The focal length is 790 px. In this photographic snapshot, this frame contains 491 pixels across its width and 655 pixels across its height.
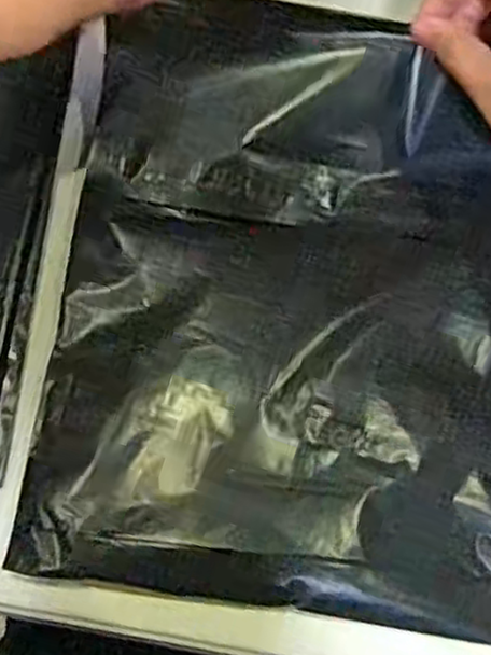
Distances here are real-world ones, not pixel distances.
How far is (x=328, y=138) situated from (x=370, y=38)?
5.6 centimetres

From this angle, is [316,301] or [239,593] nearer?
[239,593]

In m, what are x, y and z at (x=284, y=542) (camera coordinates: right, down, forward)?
(0.020, 0.107, 0.384)

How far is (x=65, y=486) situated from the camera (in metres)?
0.39

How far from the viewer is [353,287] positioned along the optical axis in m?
0.43

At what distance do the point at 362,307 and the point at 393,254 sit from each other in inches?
1.50

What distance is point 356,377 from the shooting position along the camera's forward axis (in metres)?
0.41

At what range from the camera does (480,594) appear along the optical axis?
38.5 centimetres

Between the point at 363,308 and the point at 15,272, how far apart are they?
0.19m

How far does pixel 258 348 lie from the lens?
1.351 ft

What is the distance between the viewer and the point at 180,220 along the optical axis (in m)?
0.44

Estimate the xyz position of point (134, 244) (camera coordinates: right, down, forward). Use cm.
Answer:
(-6.1, -4.5, 43.8)

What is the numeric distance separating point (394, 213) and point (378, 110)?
2.30 inches

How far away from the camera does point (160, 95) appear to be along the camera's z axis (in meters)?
0.45

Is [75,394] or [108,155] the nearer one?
[75,394]

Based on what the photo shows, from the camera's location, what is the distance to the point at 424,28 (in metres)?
0.43

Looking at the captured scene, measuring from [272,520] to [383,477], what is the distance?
6.1cm

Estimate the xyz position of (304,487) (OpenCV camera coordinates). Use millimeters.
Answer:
(29, 81, 390)

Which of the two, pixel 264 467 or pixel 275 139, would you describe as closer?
pixel 264 467

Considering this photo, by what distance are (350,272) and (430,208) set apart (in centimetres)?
6.1

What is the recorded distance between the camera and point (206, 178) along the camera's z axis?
1.477 ft
